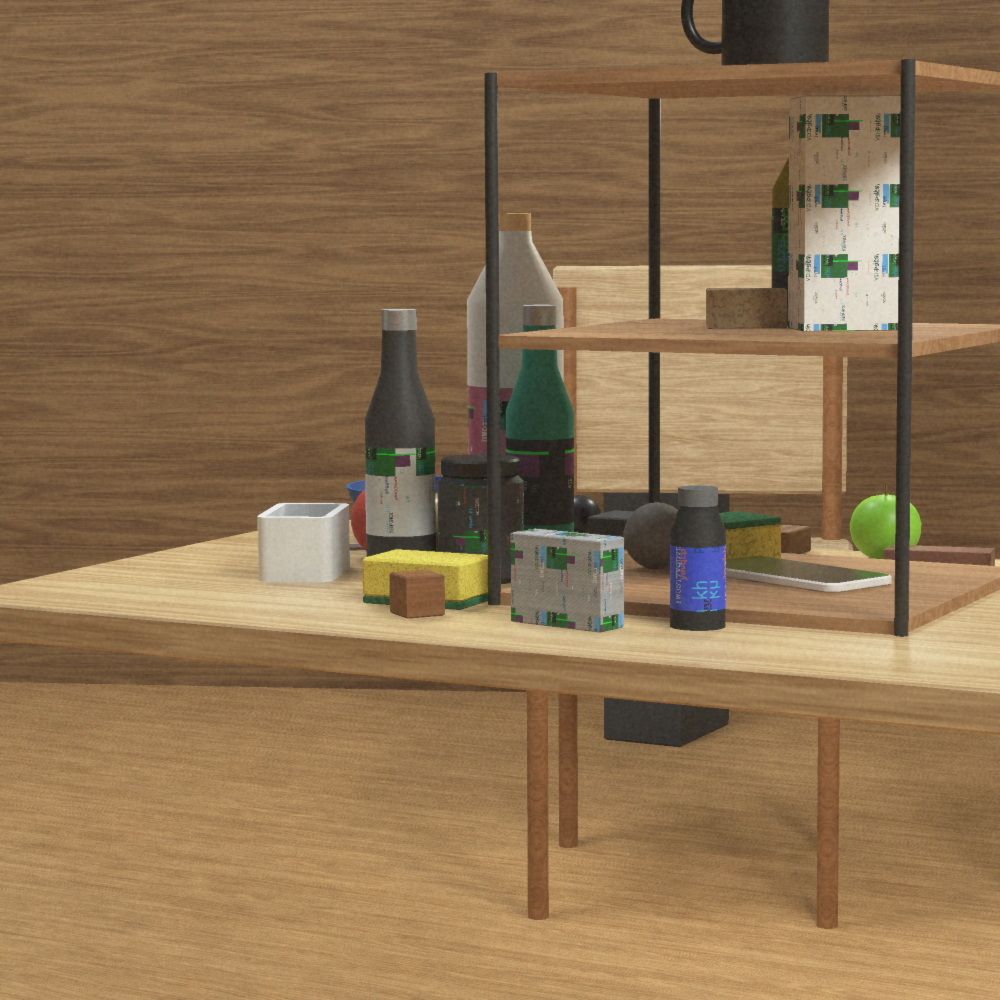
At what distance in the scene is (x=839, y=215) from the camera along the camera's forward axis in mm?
2053

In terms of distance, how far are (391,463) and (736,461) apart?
1.567 metres

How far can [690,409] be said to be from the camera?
3672 mm

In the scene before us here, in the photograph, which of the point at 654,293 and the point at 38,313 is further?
the point at 38,313

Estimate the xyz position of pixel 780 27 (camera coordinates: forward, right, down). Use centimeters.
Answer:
(201.8, 22.1, -37.2)

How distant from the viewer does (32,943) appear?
3.291m

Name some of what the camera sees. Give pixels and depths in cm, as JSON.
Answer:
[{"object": "sponge", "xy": [453, 566], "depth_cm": 203.0}, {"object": "box", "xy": [843, 212], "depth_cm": 205.3}]

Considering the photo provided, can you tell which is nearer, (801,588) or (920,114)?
(801,588)

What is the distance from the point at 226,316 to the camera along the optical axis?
194.57 inches

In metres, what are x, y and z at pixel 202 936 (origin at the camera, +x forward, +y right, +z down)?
(3.317, -0.385, 0.565)

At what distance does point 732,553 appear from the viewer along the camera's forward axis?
219.3 cm

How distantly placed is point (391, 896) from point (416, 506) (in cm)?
143.6

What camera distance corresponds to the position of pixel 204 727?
182.55 inches

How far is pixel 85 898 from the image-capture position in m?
3.502

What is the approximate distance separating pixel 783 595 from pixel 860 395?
281.8cm

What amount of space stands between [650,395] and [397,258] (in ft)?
8.593

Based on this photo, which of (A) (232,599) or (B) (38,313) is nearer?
(A) (232,599)

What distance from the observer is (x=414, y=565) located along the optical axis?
2046 mm
